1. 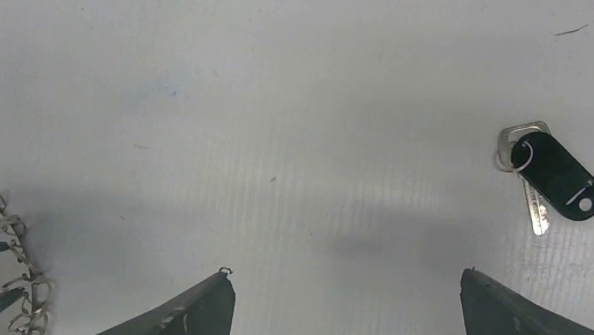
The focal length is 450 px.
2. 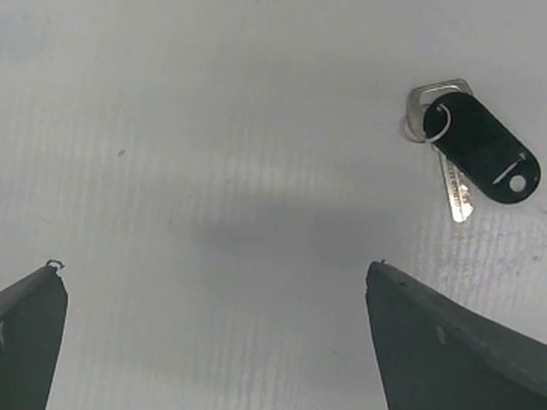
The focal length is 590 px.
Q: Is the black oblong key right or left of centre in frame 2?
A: right
